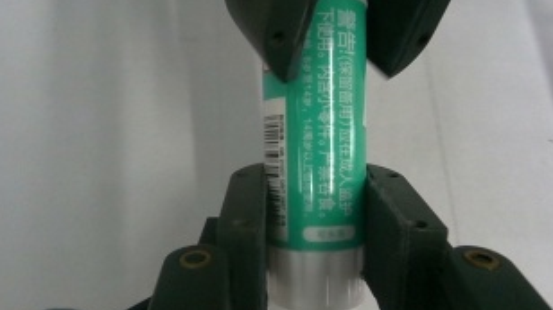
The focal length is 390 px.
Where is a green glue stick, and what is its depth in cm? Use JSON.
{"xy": [315, 171], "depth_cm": 7.6}
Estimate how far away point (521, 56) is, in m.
0.189
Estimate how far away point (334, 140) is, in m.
0.076
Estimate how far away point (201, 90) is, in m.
0.143
